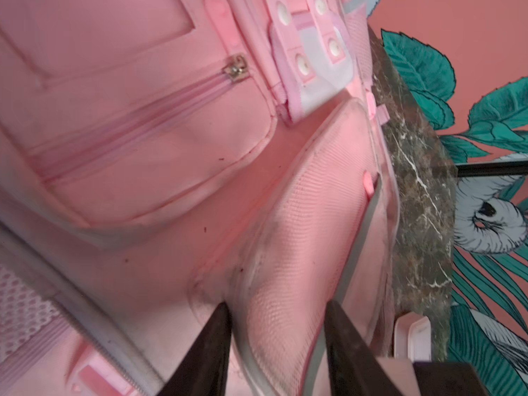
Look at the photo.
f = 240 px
<question>Suppose the white snap button at x=283, y=13 and the zip at x=89, y=146 traded spots. Would the white snap button at x=283, y=13 then be nearer the camera than the zip at x=89, y=146?</question>
<answer>yes</answer>
<question>Suppose scene points in front of the lens get negative z values. Which object's z is the minimum of the two, the white snap button at x=283, y=13 or the zip at x=89, y=146?</question>
<answer>the white snap button</answer>
<question>In a horizontally flipped print of this photo, which half, left or right, should you tell a friend to check for the zip at x=89, y=146?</question>
<answer>right</answer>
<question>Want the zip at x=89, y=146 farther from the image centre? Push it from which side, right or left?</question>
<answer>right</answer>
